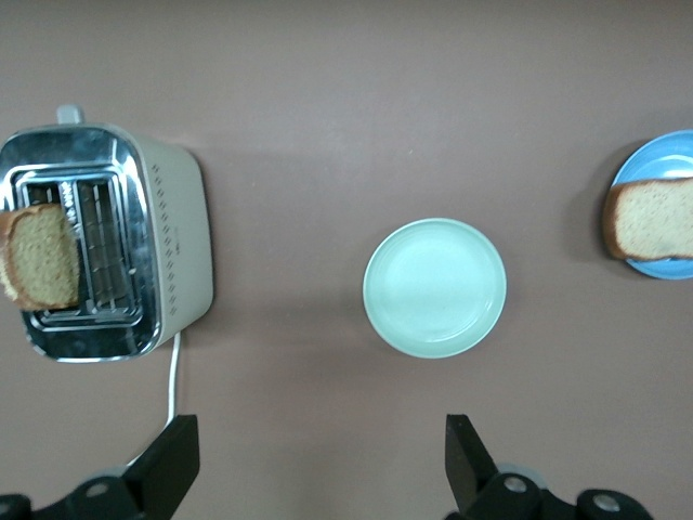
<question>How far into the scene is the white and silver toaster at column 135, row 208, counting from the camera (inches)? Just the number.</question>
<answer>16.7</answer>
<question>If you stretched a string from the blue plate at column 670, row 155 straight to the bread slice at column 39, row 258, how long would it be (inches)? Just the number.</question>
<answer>30.7</answer>
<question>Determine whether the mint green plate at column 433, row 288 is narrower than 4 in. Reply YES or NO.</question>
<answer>NO.</answer>
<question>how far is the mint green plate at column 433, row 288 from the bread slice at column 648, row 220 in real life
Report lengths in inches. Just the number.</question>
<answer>11.6</answer>
